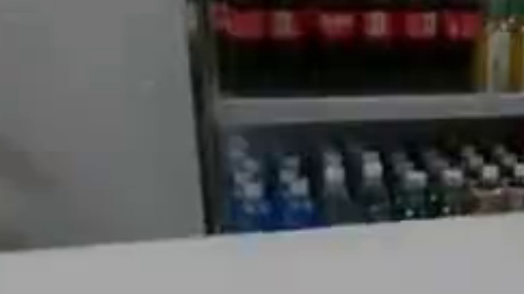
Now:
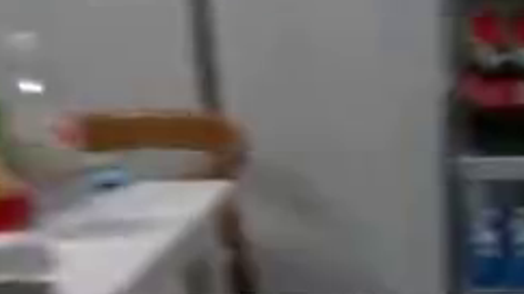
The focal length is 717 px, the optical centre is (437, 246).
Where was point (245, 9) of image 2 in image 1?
out of view
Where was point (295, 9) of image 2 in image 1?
out of view
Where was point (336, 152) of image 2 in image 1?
[60, 105]
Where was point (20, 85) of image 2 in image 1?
out of view
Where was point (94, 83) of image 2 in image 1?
out of view
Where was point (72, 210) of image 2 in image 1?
out of view
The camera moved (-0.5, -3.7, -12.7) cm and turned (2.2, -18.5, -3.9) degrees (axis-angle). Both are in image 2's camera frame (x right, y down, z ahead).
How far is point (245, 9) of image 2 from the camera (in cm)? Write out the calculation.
Same point in image 1: out of view, so can't triangulate
Estimated depth ≈ 181.9 cm
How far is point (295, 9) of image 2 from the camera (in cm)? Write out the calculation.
Same point in image 1: out of view, so can't triangulate
Estimated depth ≈ 181.0 cm
